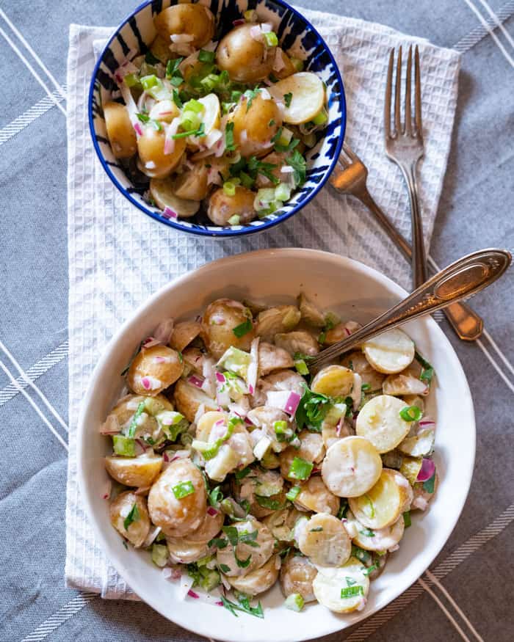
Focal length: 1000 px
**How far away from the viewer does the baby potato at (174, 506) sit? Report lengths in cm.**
57.4

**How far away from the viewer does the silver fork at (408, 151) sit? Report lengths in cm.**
66.7

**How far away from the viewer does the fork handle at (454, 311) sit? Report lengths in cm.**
67.2

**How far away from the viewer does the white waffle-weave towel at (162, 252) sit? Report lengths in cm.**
65.2

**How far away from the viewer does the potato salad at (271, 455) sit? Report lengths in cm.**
60.2

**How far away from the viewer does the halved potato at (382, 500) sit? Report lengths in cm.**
59.8

